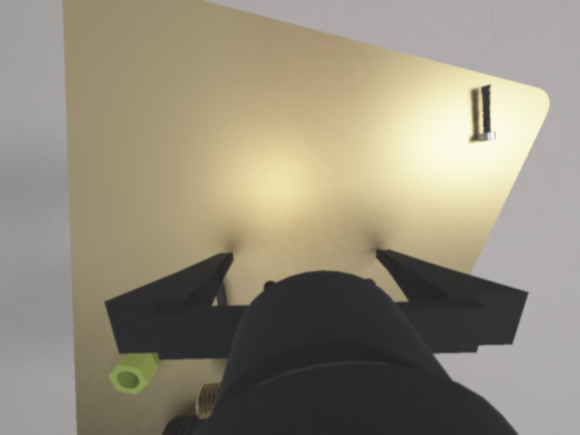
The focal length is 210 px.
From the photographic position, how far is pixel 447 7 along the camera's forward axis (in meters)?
0.115

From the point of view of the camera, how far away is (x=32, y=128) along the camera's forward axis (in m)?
0.131

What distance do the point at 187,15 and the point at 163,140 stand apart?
6.8 cm

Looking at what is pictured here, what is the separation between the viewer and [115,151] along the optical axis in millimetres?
134

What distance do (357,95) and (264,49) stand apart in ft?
0.193

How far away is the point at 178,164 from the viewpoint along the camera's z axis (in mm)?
136

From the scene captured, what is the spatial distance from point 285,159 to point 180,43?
85 millimetres

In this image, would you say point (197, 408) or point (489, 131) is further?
point (197, 408)

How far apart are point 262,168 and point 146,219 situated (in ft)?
0.283

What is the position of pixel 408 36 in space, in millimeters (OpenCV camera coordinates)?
(65, -100, 118)

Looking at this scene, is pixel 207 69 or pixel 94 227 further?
pixel 94 227

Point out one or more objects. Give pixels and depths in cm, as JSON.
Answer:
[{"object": "nut", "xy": [136, 365], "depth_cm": 16.1}, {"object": "bolt", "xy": [486, 115], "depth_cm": 12.3}]

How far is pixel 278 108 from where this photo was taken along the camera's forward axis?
0.127 metres

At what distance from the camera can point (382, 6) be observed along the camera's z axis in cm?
11.5

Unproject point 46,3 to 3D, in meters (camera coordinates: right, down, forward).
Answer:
(-0.131, -0.115, 0.115)

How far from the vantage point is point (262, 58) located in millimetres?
121

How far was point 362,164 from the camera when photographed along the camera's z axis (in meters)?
0.135

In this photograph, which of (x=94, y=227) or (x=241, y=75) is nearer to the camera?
(x=241, y=75)
